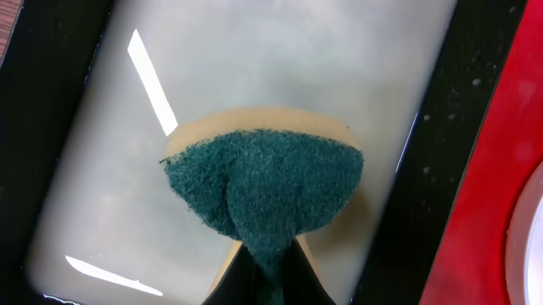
Q: How far is the spot at (102,205) from where the picture was taken? In centimetres, please. Answer in a sentence.
A: Its depth is about 14.3 cm.
Q: Locate a sponge with one point.
A: (264,191)
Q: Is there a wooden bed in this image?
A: No.
